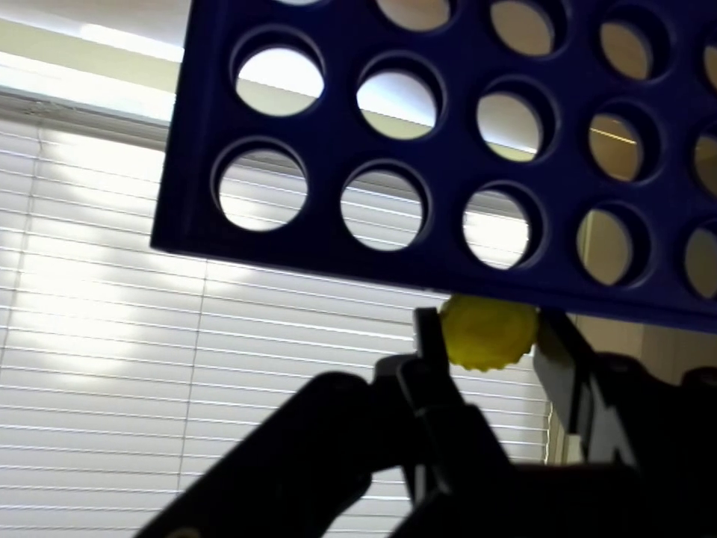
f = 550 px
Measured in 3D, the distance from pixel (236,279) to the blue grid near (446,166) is 574 millimeters.
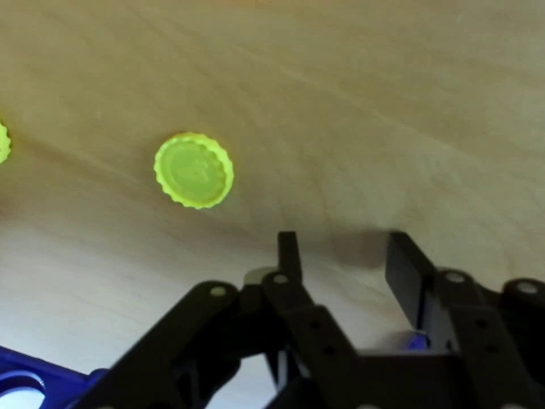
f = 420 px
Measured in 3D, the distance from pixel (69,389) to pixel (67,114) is 117 millimeters.
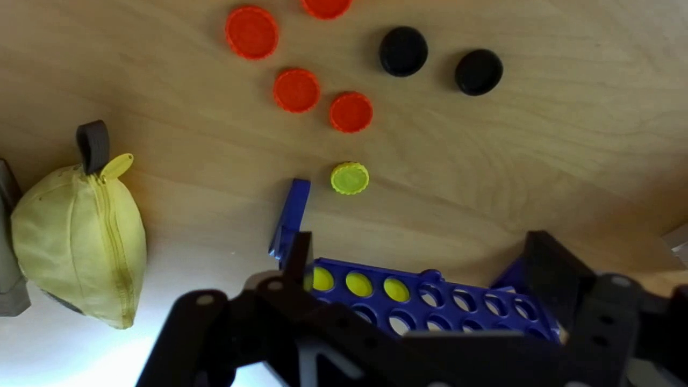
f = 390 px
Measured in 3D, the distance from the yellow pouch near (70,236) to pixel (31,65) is 120 millimeters.
